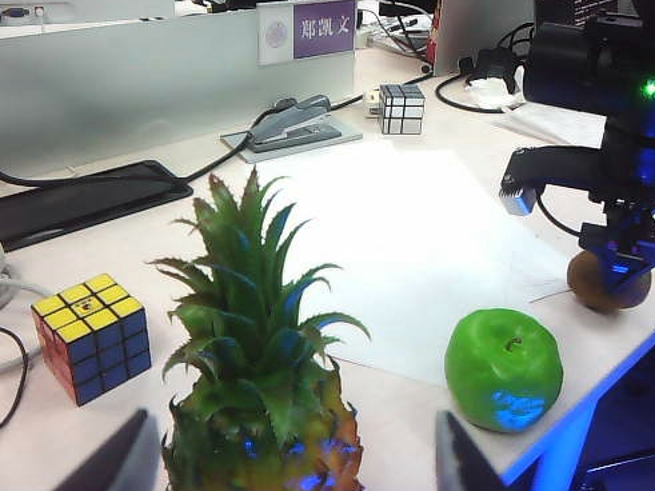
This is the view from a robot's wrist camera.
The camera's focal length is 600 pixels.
If they were matching objects, which would take up more pixels in this wrist-camera shot, the spiky green crown or the glossy bright green apple?
=> the spiky green crown
If columns are counted from the image's left edge, is the glossy bright green apple's column number minus the spiky green crown's positive or negative?
=> positive
To close the horizontal gap between the glossy bright green apple and the gripper by moving only the gripper, should it be shifted right or left?
=> right
To make the spiky green crown as far from the camera as the glossy bright green apple, which way would the spiky green crown need to move, away from the camera or toward the camera?
=> away from the camera
